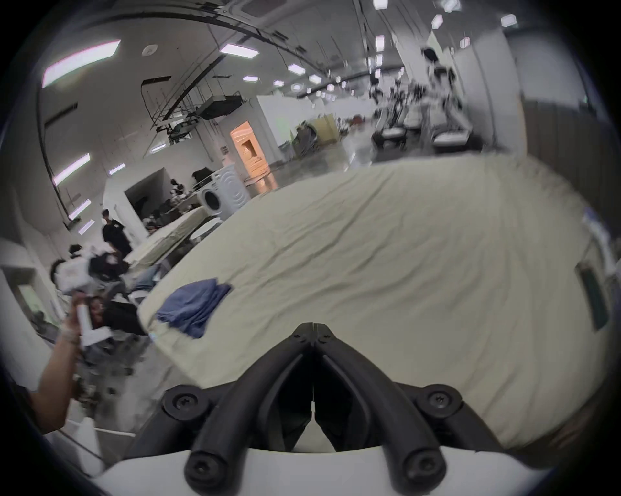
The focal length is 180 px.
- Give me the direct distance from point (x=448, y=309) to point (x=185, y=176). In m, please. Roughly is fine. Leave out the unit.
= 8.1
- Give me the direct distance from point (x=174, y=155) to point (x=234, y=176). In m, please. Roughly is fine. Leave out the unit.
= 5.4
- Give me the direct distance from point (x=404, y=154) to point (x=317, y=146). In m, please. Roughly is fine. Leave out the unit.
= 5.2
